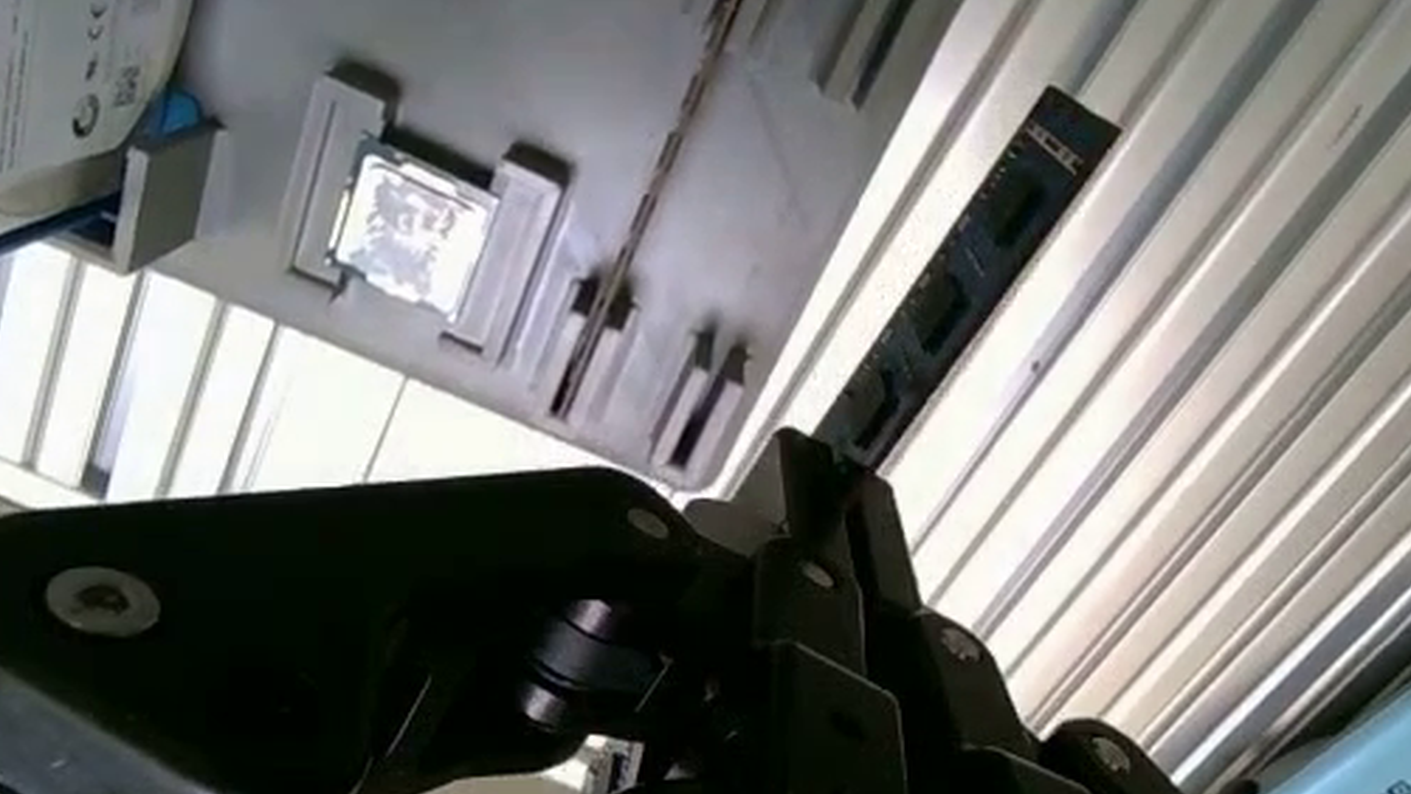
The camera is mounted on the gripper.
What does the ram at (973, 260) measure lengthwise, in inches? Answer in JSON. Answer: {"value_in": 2.1}
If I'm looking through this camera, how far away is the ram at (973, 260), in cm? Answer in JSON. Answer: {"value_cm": 13.9}
